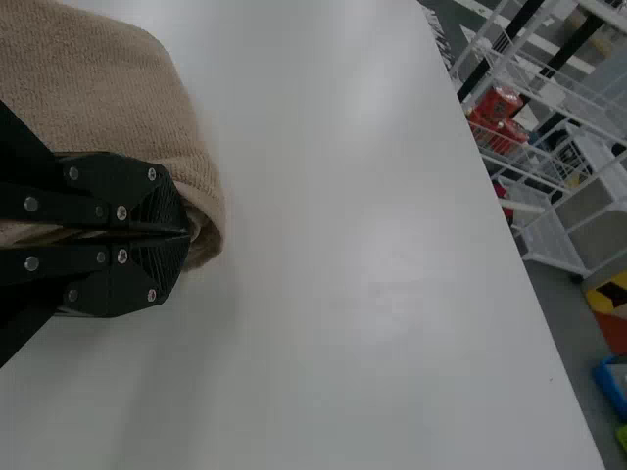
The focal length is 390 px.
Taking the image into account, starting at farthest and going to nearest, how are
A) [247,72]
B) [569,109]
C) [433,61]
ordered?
[569,109], [433,61], [247,72]

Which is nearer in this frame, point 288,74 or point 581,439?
point 581,439

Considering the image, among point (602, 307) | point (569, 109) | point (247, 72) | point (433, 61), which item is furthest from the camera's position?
point (602, 307)

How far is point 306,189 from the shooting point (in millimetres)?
316

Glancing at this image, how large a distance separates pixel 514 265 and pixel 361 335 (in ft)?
0.645

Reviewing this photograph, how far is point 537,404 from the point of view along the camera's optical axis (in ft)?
0.891

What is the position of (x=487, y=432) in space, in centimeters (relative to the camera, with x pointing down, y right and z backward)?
(12.7, 10.8, -24.3)

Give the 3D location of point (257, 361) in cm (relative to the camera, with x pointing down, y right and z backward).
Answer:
(7.2, -3.4, -21.3)

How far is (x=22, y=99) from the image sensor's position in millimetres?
231

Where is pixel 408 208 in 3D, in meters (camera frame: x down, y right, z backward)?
(-0.023, 0.082, -0.354)

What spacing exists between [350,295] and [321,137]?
170 millimetres

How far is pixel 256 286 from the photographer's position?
0.799 feet

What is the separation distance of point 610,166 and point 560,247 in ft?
1.727

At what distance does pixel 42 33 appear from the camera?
0.240 metres

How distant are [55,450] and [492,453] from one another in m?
0.233

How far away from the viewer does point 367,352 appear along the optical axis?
245mm

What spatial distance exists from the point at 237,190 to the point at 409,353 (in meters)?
0.168

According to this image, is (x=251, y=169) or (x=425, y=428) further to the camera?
(x=251, y=169)

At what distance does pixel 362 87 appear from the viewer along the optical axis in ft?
1.527

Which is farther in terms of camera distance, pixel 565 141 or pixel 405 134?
pixel 565 141

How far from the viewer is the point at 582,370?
1.578 m

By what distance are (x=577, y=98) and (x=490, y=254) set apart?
5.157ft

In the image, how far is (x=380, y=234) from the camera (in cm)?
31.8
